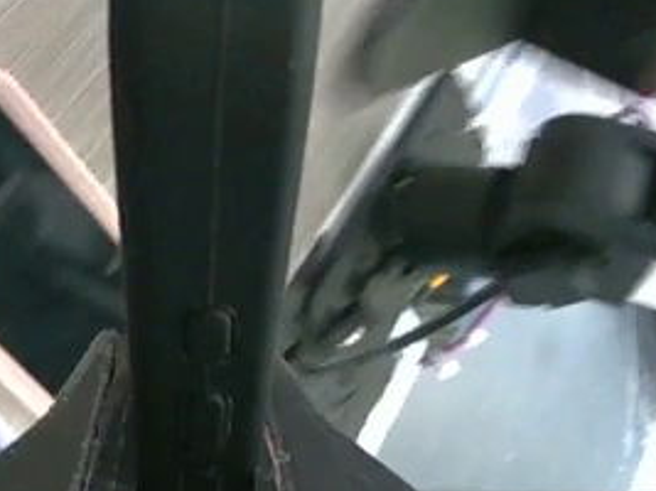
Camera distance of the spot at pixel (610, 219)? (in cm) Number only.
45.2
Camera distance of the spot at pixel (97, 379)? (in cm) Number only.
11.5
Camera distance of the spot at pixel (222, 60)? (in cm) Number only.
6.7
